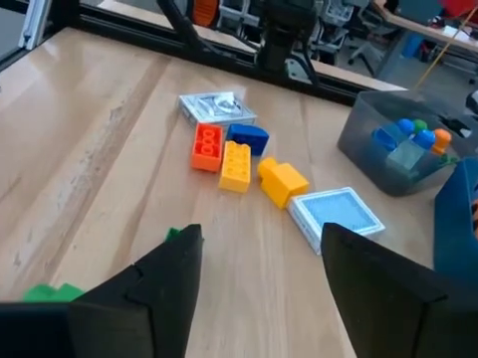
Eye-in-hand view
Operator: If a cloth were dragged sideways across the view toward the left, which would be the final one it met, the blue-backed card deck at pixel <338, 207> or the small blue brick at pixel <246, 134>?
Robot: the small blue brick
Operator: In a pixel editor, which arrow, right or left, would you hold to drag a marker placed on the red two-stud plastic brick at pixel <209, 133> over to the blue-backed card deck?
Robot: right
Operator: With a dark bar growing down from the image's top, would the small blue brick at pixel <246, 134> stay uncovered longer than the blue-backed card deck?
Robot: no
